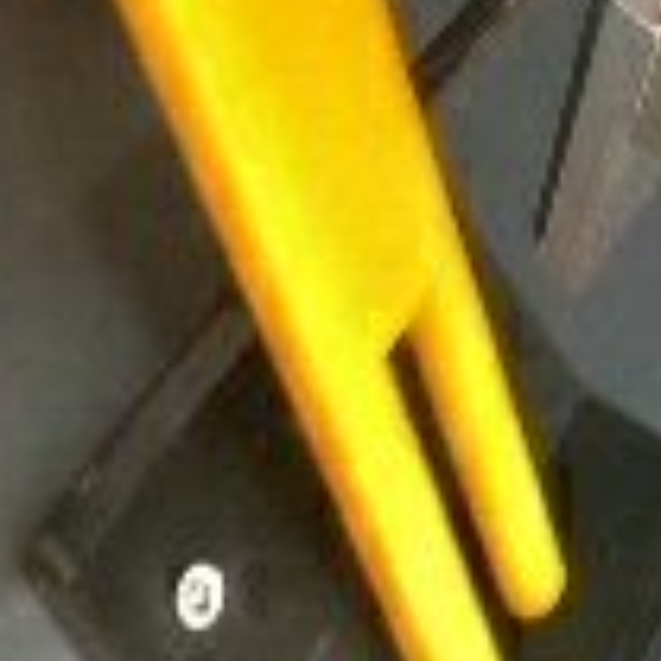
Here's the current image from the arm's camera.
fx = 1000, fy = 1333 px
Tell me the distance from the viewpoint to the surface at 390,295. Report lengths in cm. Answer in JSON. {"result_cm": 18}
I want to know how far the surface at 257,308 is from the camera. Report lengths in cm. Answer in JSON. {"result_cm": 17}
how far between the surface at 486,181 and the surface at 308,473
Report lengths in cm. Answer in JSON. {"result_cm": 8}
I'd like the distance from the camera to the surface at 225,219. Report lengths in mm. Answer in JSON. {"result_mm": 157}
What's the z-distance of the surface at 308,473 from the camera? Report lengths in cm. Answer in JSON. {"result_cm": 23}
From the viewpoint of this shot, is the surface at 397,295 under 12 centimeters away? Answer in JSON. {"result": false}
